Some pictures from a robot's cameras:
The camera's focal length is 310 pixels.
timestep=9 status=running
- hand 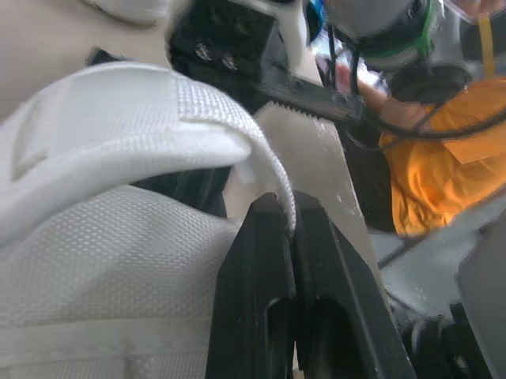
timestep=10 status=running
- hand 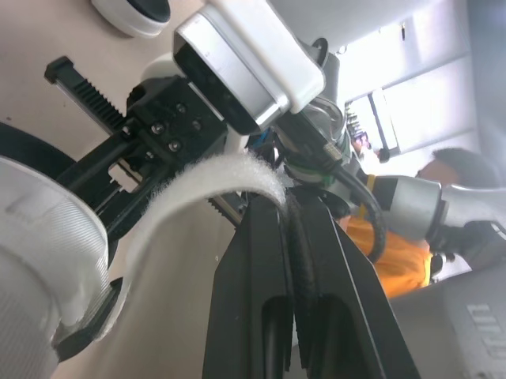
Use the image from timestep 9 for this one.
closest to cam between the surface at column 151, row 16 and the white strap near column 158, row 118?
white strap near column 158, row 118

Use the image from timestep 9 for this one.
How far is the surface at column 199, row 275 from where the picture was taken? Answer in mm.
80

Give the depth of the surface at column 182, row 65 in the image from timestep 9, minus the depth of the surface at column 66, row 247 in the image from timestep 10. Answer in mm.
45

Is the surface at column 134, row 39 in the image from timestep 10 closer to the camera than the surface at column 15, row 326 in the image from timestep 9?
No

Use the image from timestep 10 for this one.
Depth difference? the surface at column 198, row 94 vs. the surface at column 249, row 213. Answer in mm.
57

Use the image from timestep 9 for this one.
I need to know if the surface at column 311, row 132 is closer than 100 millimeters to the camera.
No

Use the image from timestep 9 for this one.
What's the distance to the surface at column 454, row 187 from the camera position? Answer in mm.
835

